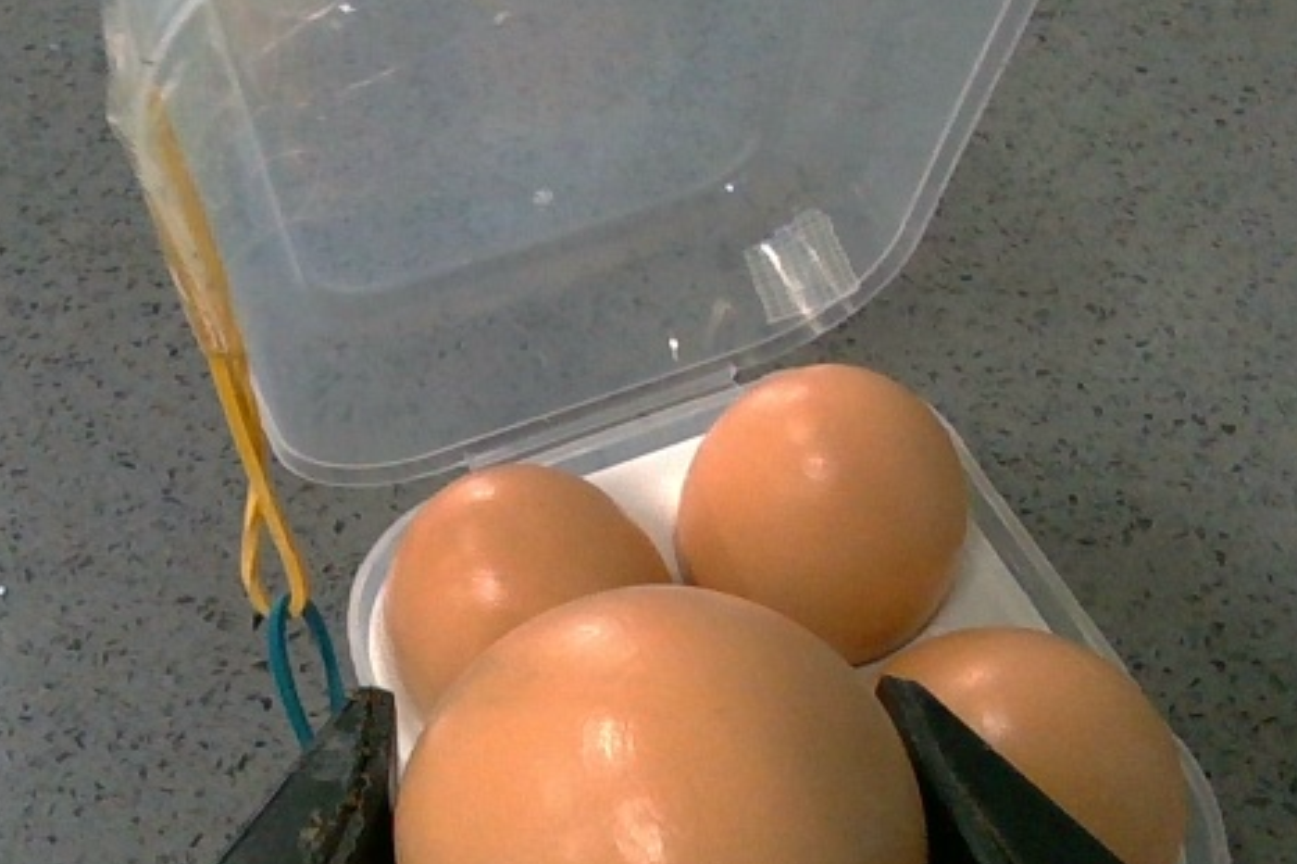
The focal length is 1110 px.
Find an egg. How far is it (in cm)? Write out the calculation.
Pixel: (656, 851)
Endpoints: (395, 855), (926, 855)
Size in the image = 926 − 395 = 531 px
Physical size ≈ 3.8 cm
Distance = focal length × physical size ÷ size in the image = 1110 × 3.8 ÷ 531 = 7.9 cm
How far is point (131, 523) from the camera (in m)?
0.221
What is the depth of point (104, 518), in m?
0.222
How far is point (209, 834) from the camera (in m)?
0.184
